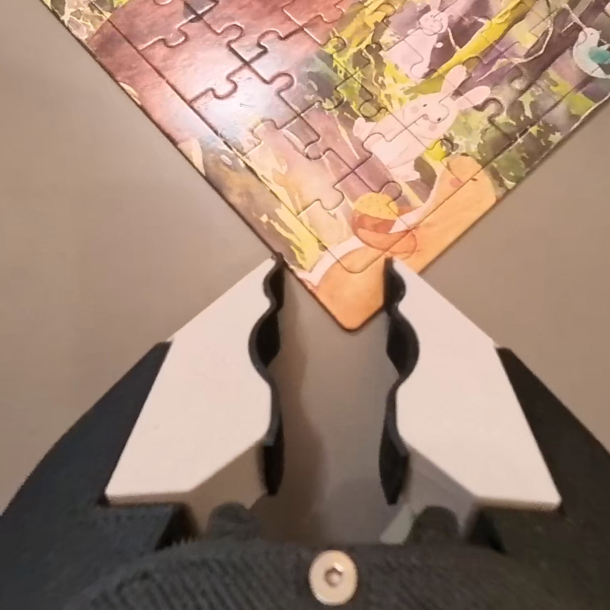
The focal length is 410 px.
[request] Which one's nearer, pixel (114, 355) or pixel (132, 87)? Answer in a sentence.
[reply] I'd say pixel (114, 355).
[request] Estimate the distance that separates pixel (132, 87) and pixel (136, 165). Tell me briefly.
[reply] About 3.7 cm.
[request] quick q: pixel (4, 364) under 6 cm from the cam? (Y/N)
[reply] N.
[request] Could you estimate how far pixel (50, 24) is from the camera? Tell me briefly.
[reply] Estimated at 18.3 cm.
